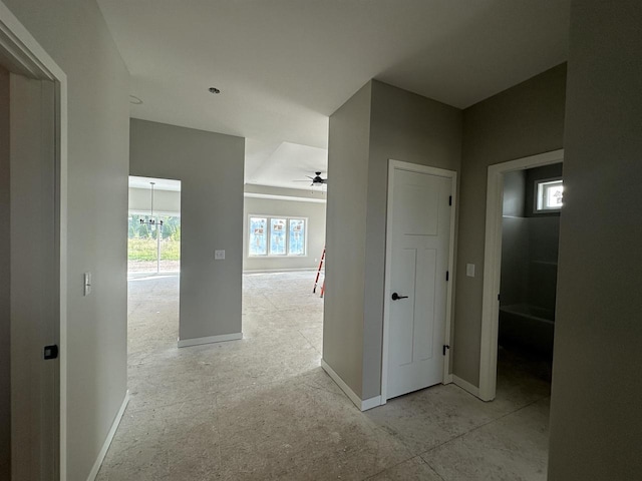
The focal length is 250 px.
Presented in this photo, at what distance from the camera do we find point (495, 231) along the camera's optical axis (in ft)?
7.53

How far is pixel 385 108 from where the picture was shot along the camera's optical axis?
217cm

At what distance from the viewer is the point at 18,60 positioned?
0.91m

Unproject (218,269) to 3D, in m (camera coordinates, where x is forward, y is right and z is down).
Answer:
(3.35, -1.36, 0.38)

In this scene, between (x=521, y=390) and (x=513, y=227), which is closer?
(x=521, y=390)

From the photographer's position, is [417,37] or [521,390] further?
[521,390]

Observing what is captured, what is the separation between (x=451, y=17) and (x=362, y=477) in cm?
281

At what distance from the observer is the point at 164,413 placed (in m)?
2.05

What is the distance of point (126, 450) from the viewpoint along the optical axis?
1.70m

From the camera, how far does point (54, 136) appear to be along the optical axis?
3.56 feet

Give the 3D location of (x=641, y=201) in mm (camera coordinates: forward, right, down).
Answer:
(801, 1012, -122)

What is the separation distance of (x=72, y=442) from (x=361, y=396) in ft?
6.04

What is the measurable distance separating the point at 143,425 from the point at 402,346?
2.18 metres

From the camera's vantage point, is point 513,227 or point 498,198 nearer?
point 498,198

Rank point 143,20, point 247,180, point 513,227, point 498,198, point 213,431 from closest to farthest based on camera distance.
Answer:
1. point 143,20
2. point 213,431
3. point 498,198
4. point 513,227
5. point 247,180

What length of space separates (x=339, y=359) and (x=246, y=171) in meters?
4.92

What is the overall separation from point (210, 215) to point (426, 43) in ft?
9.35

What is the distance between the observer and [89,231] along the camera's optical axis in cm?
142

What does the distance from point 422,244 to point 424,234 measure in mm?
88

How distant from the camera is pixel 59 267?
1.10 metres

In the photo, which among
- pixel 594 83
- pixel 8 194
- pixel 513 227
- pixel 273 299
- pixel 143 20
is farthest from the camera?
pixel 273 299

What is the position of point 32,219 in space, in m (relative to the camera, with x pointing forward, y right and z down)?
(1.06, -1.20, -0.09)

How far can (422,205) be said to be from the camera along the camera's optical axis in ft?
7.81
